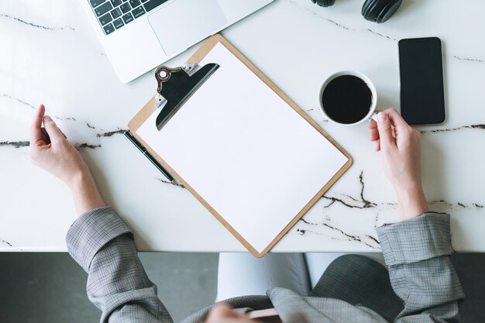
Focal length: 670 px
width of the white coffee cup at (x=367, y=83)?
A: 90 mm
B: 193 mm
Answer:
A
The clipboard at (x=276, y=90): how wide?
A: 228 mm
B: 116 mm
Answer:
A
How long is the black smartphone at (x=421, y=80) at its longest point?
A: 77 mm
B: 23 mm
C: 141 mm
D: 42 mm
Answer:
C
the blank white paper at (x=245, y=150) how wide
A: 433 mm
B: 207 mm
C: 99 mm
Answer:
B
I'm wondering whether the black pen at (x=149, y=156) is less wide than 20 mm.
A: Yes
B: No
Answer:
A
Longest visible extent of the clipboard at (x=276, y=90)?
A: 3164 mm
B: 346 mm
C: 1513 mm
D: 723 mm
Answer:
B
